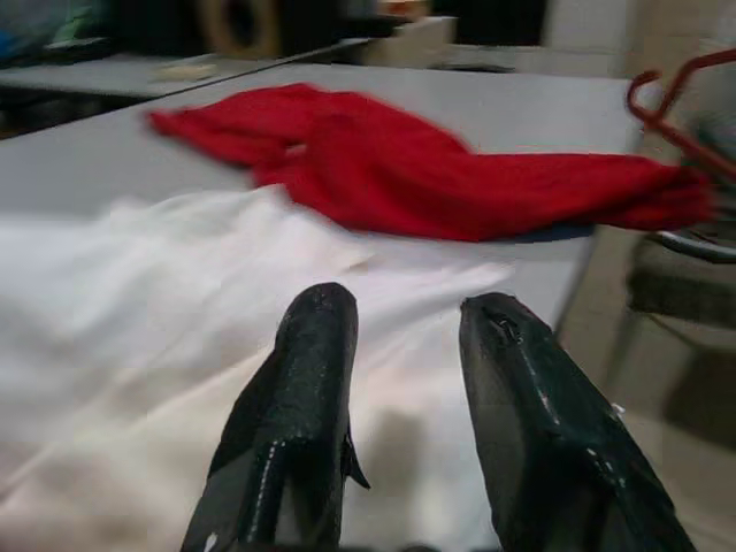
**Question:** Find the difference in distance from the camera, point (515,183) versus point (196,337).
Options: 15.0 cm | 25.5 cm | 43.2 cm
**Answer:** 15.0 cm

**Question:** Find the distance between point (69,361) and the camera.
Options: 14.8 cm | 8.2 cm
**Answer:** 14.8 cm

**Question:** Depth estimate for point (45,469), please.
Options: 20.2 cm | 12.3 cm | 33.1 cm
**Answer:** 12.3 cm

**Question:** does point (350,142) exceed 80 cm in distance from the camera
Options: No | Yes
**Answer:** No

**Question:** Give the depth of point (453,259) relative to the camera.
Options: 28.8 cm | 15.4 cm
**Answer:** 28.8 cm

**Question:** If you stretched a string from point (515,183) straight to point (453,259), how long would it be?
Options: 12.1 cm | 4.6 cm | 19.6 cm | 7.4 cm
**Answer:** 7.4 cm

